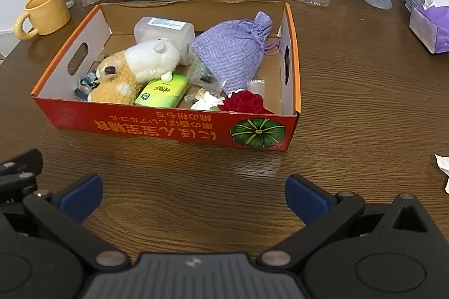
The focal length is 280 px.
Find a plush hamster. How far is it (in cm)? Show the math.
Position in the image: (123, 73)
Endpoints: (119, 52), (141, 89)
Size in pixels = sqrt((141 - 119)^2 + (89 - 52)^2) = 43 px
Real size: about 6.0 cm
Distance from the camera = focal length * real size / size in pixels = 280 * 6.0 / 43 = 39.1 cm
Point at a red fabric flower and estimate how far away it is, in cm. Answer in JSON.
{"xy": [245, 102], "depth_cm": 31.1}
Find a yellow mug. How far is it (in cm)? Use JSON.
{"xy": [48, 13], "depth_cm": 53.4}
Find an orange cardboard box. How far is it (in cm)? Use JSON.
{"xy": [107, 30], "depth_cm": 49.7}
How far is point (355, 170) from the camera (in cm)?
28.9
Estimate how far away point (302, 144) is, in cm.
32.2
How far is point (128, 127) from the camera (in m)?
0.336
